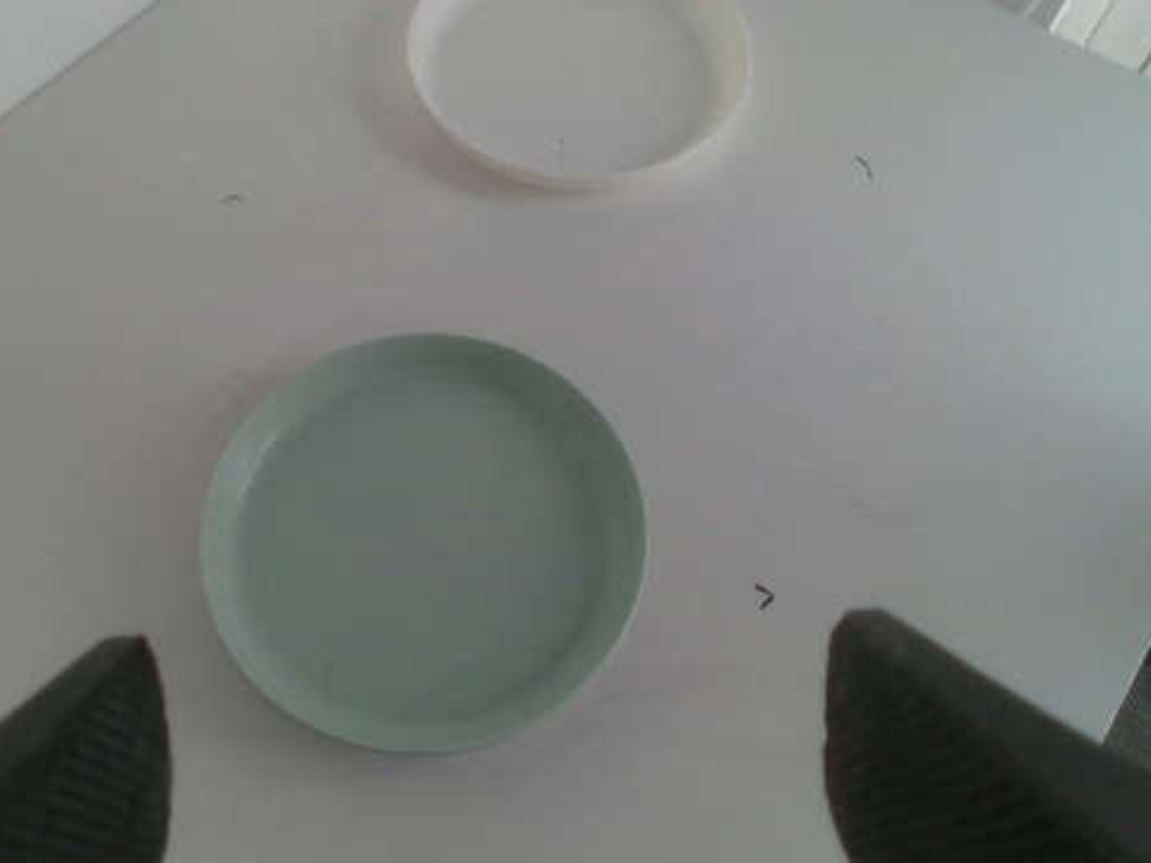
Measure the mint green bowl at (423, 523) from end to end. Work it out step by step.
True size ≈ 19.0 cm
Edges: (202, 544), (643, 544)
Size in pixels = 643 − 202 = 441 px
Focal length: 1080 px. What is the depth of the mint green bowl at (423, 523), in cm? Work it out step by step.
Distance from the camera = focal length × true size / size in pixels = 1080 × 19.0 / 441 = 46.5 cm
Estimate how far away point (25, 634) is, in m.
0.47
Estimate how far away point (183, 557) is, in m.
0.48
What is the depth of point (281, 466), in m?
0.51
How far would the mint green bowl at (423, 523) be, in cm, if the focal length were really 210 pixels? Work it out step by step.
Distance from the camera = focal length × true size / size in pixels = 210 × 19.0 / 441 = 9.0 cm
